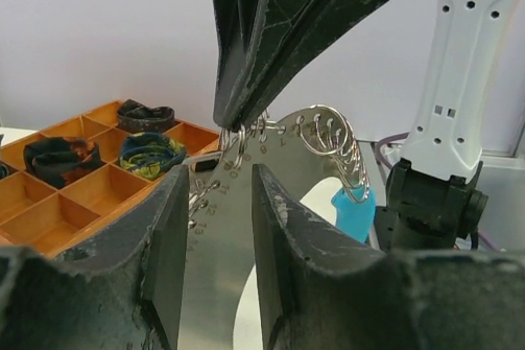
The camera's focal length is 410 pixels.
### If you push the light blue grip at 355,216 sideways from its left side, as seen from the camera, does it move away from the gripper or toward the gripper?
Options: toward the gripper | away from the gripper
away from the gripper

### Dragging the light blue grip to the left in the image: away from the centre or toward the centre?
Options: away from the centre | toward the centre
toward the centre

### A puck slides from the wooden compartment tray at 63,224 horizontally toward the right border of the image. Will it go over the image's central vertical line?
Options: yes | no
yes

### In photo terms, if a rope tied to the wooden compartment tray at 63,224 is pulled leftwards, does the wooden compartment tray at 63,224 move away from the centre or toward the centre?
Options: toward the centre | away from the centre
away from the centre

